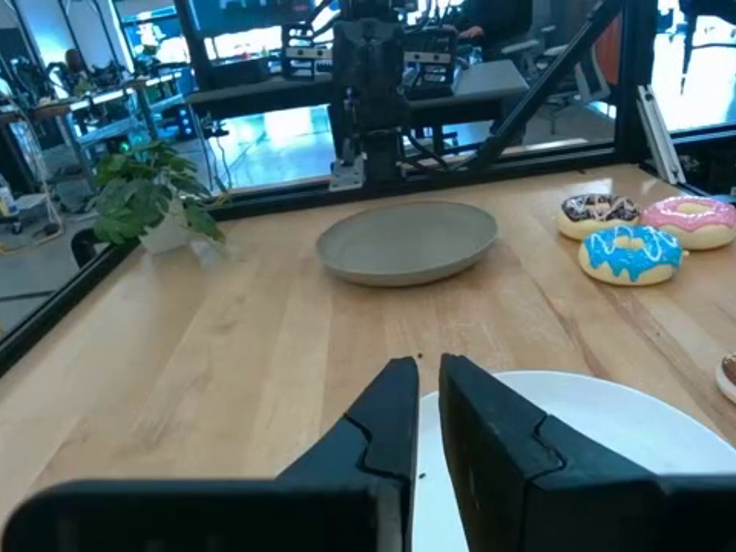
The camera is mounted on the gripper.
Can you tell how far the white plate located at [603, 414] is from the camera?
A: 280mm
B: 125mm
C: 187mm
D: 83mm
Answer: A: 280mm
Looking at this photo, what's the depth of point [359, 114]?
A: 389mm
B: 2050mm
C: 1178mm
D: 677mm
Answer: D: 677mm
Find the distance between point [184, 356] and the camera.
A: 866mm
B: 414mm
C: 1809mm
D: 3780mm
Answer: B: 414mm
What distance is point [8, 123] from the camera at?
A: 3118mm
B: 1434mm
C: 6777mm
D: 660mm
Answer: A: 3118mm
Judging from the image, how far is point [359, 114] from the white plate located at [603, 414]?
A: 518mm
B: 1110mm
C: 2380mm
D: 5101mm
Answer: A: 518mm
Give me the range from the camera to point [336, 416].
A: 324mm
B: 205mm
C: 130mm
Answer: A: 324mm
